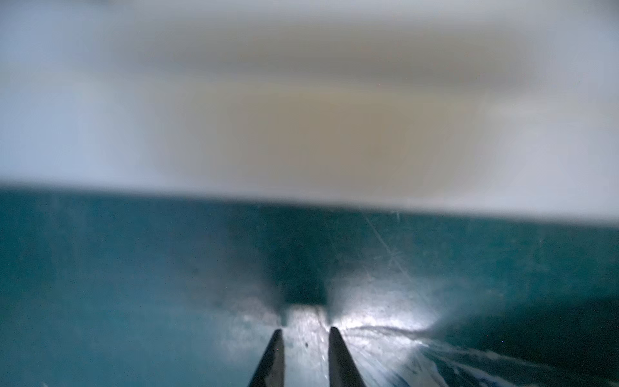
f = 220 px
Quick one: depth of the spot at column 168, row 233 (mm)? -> 98 mm
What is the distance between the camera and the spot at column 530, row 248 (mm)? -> 90 mm
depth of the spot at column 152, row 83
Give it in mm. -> 86 mm
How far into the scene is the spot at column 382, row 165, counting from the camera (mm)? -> 86 mm
